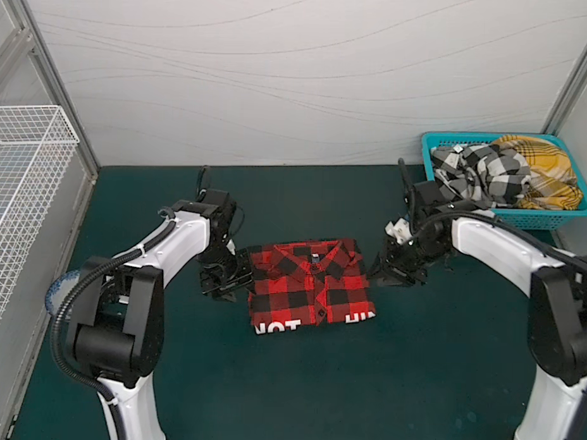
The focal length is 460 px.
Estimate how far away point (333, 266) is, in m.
1.004
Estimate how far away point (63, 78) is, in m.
1.066
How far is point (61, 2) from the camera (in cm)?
93.2
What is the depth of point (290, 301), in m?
0.945
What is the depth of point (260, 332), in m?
0.926
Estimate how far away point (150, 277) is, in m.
0.518
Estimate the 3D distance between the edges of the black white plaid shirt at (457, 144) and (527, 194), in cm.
20.8
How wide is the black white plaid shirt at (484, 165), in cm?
11.8
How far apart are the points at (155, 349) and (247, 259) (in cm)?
34.1
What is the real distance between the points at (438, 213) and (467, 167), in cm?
48.2
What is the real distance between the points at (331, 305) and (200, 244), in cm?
35.1
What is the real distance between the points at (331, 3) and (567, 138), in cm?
69.1
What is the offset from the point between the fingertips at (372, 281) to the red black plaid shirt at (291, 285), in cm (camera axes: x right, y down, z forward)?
-16.4, 1.3, 2.3
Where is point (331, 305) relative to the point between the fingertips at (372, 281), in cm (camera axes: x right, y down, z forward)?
-8.4, 4.9, -0.2
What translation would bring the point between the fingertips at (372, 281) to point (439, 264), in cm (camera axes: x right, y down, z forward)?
9.3, -4.9, -13.2
